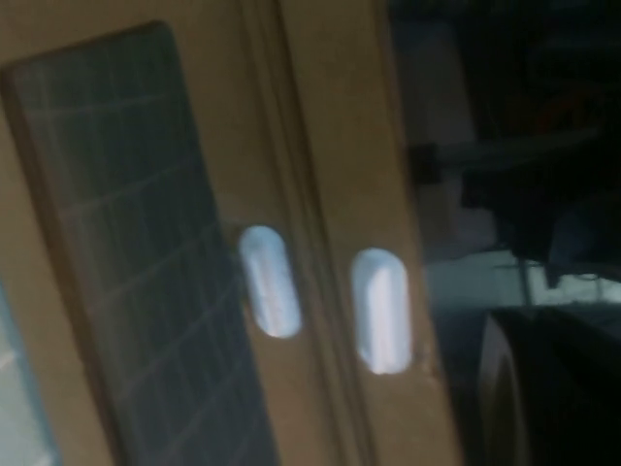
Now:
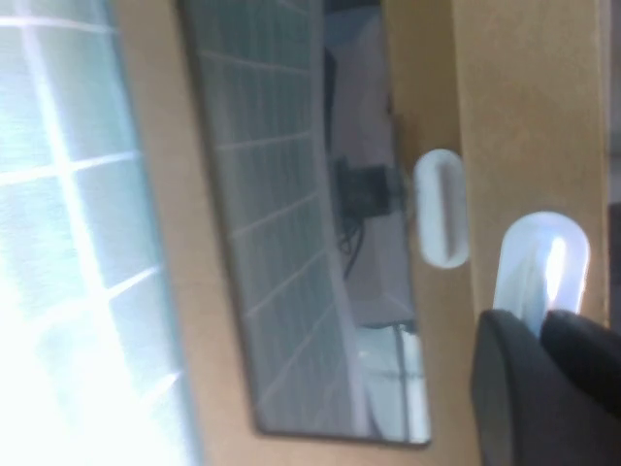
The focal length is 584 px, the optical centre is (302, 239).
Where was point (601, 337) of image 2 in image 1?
on the gripper
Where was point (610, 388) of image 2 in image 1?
on the gripper
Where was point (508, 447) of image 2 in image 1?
on the gripper
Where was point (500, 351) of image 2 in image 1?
on the gripper
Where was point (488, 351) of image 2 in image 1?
on the gripper
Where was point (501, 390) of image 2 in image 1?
on the gripper
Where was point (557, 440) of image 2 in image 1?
on the gripper
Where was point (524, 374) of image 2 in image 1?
on the gripper
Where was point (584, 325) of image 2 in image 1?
on the gripper
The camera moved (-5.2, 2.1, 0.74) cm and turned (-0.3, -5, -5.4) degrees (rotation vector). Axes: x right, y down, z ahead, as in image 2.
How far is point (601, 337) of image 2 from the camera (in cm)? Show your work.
Match in image 1: it moves with the camera, so can't triangulate
Estimated depth ≈ 10.0 cm
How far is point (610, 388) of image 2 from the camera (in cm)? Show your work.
Match in image 1: it moves with the camera, so can't triangulate
Estimated depth ≈ 9.6 cm
